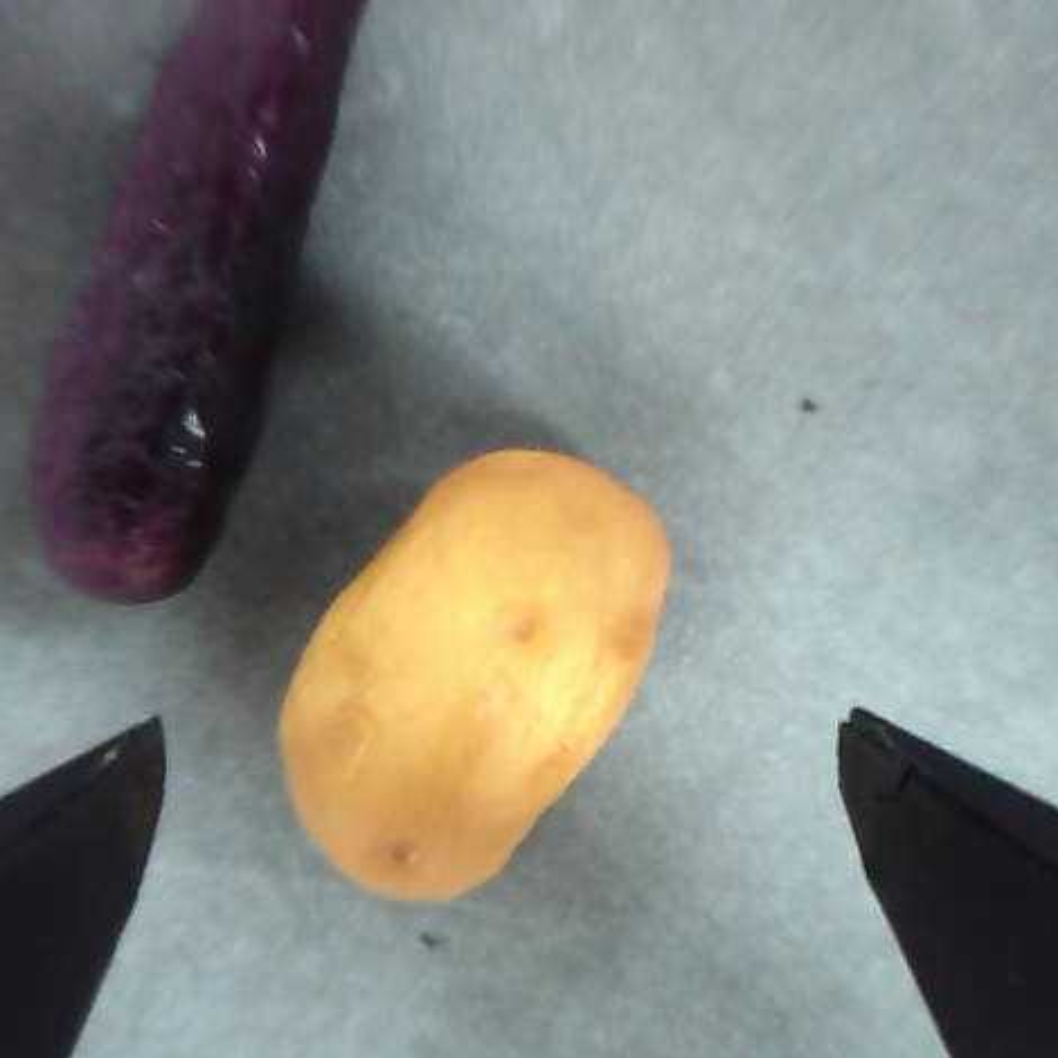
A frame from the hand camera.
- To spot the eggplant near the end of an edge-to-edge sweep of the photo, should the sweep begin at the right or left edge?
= right
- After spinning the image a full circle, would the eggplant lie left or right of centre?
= left
